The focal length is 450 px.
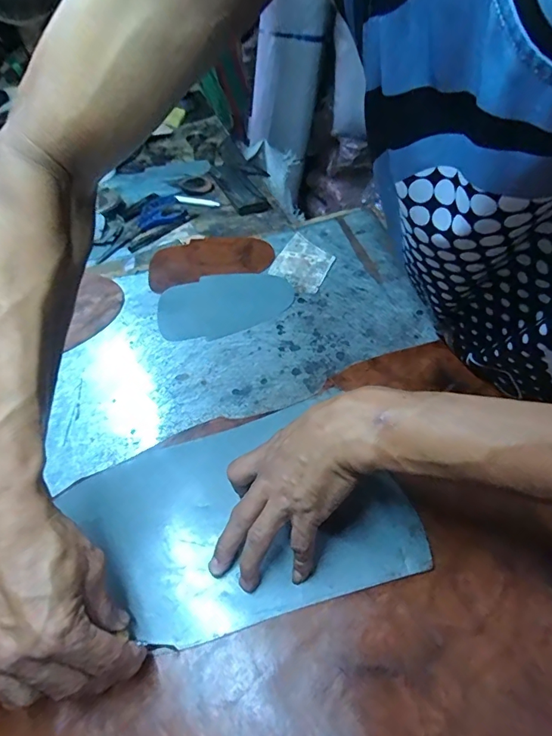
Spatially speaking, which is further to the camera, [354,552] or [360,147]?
[360,147]

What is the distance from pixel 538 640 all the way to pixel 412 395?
0.640 ft

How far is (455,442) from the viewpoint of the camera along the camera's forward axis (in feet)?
0.85

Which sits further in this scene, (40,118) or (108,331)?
(108,331)

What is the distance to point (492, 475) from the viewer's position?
252mm

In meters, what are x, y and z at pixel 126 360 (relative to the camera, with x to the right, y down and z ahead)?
(-0.170, -0.009, 0.505)

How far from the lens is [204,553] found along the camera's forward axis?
0.36m

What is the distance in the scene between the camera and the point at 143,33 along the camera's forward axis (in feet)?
0.76

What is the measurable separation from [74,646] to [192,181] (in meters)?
0.72

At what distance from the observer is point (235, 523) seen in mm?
340

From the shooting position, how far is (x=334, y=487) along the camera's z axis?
304 millimetres

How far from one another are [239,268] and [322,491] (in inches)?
14.29

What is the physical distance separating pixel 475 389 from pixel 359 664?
0.26m

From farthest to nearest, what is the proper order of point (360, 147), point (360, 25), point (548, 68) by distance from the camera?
point (360, 147), point (360, 25), point (548, 68)

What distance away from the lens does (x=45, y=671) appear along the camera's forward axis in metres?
0.25

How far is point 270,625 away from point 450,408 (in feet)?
0.67

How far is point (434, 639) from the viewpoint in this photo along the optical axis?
31.5cm

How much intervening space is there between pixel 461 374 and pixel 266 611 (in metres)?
0.28

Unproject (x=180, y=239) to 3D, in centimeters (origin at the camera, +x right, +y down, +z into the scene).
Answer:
(-14.4, -19.4, 67.2)

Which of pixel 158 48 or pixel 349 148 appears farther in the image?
pixel 349 148

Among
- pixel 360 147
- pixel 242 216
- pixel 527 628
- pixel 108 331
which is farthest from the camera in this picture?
pixel 360 147

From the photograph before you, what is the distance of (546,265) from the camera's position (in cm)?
28.2

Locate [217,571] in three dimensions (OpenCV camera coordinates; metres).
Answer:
(-0.045, 0.157, 0.344)
